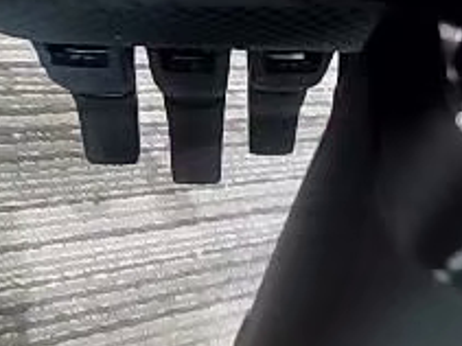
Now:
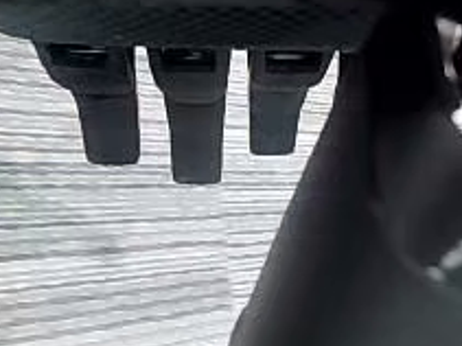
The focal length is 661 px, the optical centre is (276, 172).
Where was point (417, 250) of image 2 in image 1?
on the gripper
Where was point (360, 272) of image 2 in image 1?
on the gripper
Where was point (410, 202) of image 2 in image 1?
on the gripper
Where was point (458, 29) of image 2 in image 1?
on the gripper
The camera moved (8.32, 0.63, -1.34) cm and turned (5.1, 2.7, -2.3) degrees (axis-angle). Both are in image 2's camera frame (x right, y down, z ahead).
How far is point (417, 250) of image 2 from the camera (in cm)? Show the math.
Same point in image 1: it moves with the camera, so can't triangulate
Estimated depth ≈ 6.1 cm
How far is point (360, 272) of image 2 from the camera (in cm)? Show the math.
Same point in image 1: it moves with the camera, so can't triangulate
Estimated depth ≈ 6.6 cm
